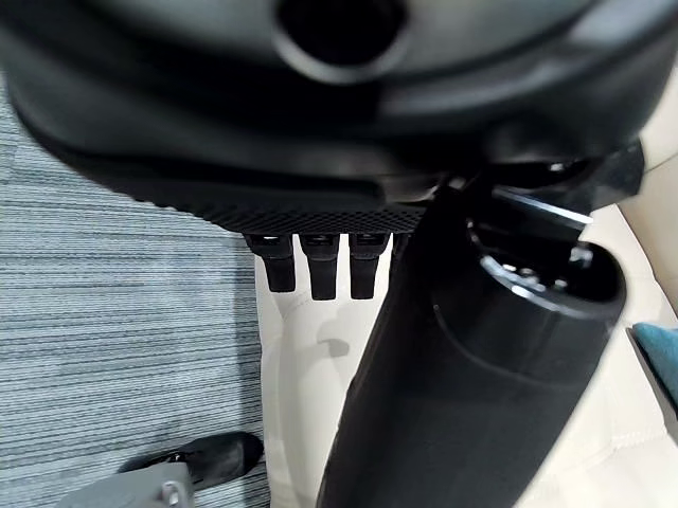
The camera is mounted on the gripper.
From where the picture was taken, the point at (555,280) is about 2.2 inches away.
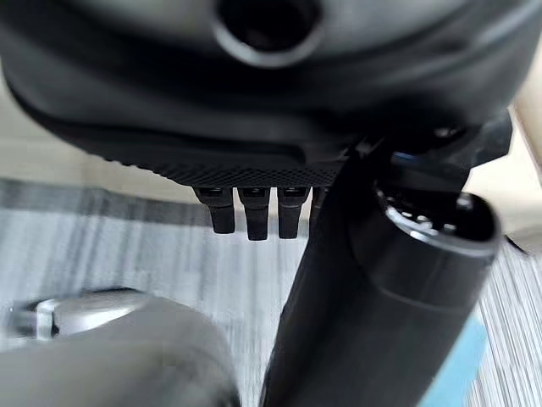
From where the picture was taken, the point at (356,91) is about 2.0 inches away.
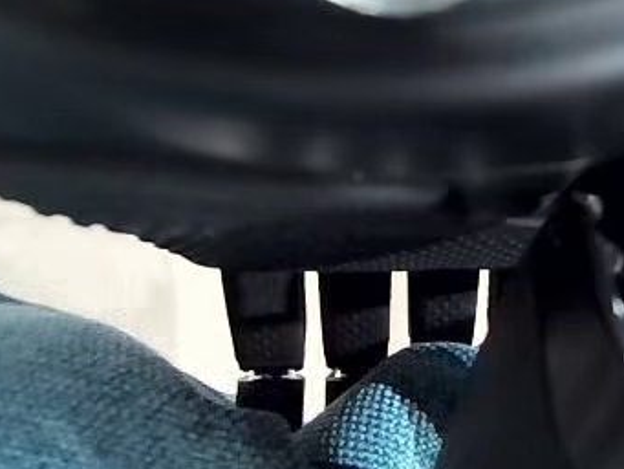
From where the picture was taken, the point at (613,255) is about 2.3 inches away.
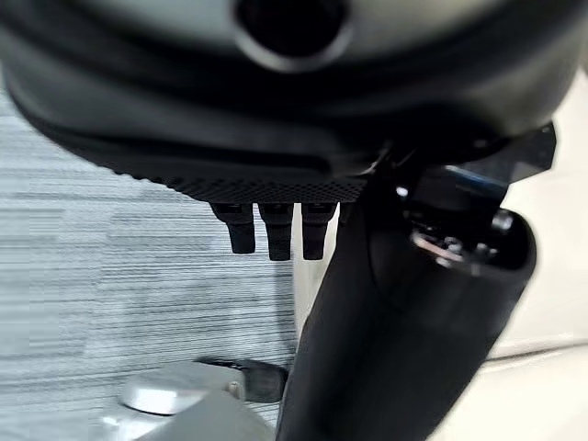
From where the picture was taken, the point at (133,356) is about 21.0 inches away.
